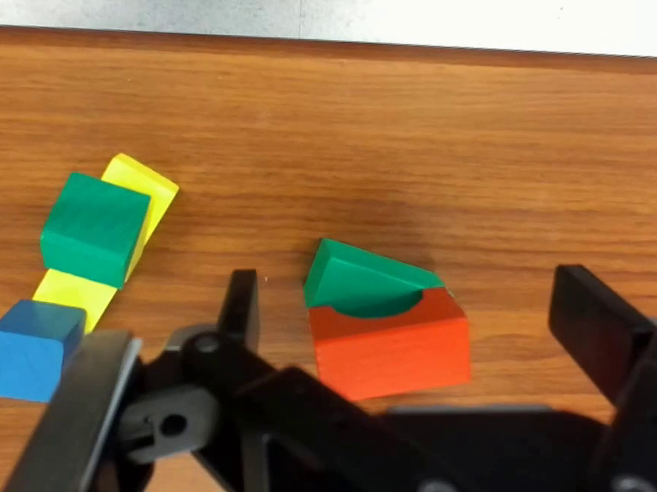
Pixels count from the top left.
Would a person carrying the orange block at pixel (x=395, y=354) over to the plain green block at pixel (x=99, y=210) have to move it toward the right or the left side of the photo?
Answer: left
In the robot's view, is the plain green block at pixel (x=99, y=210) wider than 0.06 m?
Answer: No
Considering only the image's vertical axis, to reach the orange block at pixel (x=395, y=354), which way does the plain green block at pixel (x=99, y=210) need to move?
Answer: down
